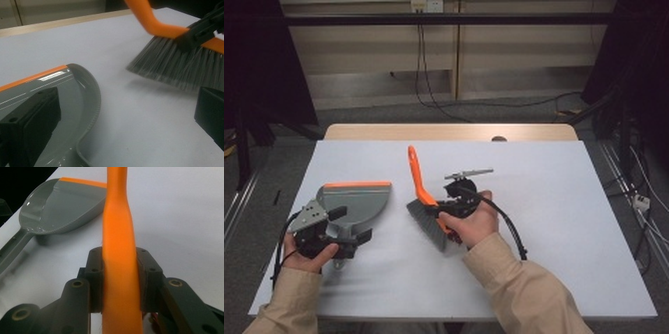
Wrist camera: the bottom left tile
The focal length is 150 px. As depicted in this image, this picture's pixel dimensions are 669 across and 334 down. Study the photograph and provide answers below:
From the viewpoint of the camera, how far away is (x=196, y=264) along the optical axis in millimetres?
158

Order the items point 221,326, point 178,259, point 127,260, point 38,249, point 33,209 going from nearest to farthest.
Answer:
1. point 221,326
2. point 127,260
3. point 178,259
4. point 38,249
5. point 33,209

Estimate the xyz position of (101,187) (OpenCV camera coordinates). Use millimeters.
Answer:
(-19, -112, 268)

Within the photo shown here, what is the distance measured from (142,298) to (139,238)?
12.5cm

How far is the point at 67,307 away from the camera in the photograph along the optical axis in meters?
0.054

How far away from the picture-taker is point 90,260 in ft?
0.285

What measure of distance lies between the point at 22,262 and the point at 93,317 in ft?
0.553

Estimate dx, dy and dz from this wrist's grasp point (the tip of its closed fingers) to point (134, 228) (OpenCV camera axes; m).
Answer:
(0.027, -0.036, 0.094)

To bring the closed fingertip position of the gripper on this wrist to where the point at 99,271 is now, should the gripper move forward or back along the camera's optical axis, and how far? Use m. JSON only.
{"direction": "back", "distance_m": 0.038}

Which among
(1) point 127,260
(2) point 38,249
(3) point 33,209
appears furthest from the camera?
(3) point 33,209

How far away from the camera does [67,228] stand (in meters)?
0.228

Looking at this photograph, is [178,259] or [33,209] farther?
[33,209]

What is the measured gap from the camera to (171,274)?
0.530ft

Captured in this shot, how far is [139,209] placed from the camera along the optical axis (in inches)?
8.65

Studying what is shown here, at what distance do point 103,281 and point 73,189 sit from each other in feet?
0.884

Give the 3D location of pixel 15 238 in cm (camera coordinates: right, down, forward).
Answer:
(-15.4, -1.8, 23.3)

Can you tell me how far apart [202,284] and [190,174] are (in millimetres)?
158

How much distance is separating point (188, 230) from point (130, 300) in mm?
136

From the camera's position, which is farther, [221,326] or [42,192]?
[42,192]

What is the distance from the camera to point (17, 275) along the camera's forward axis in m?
0.244

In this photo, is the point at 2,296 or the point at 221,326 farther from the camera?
the point at 2,296

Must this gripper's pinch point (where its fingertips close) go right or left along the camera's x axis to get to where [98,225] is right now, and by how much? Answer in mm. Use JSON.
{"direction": "left", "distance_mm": 24}

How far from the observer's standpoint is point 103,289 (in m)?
0.080

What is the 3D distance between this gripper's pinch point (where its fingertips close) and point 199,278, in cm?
9.2

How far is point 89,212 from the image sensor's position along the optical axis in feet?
0.723

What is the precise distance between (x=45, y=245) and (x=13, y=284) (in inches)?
3.19

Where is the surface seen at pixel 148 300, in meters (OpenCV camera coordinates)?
(0.018, 0.026, 0.078)
